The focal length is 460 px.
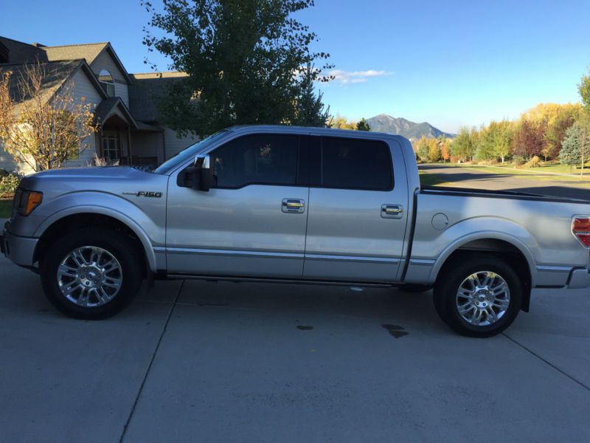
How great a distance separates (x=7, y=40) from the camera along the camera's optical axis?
77.3 ft

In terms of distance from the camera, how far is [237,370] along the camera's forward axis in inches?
149

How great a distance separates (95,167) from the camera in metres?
4.84

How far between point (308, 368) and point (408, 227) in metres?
1.69

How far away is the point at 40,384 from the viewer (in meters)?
3.40

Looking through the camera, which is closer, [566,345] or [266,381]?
[266,381]

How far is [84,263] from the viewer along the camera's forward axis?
4.50 m

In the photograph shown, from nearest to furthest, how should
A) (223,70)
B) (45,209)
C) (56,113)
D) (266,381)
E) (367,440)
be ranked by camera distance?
(367,440)
(266,381)
(45,209)
(223,70)
(56,113)

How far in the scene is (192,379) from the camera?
3592 mm

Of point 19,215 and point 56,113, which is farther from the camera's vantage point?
point 56,113

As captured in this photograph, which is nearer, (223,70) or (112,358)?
(112,358)

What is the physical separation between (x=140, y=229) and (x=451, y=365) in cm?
314

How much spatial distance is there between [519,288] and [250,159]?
3.01 meters

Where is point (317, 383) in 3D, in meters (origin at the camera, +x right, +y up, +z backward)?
(0.18, -1.27, -3.63)

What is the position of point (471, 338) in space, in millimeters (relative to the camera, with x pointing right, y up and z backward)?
(1814, -1201, -4742)

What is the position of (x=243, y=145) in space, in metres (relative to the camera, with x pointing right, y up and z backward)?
(-0.52, 0.77, -4.65)

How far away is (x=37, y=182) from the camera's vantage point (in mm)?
4473

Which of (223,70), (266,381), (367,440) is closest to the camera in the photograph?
(367,440)

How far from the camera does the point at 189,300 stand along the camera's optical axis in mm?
5453

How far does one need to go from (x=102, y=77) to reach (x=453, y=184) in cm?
1986

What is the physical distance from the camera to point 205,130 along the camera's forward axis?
10.9 m

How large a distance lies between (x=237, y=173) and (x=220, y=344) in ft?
5.38

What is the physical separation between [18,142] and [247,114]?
812cm
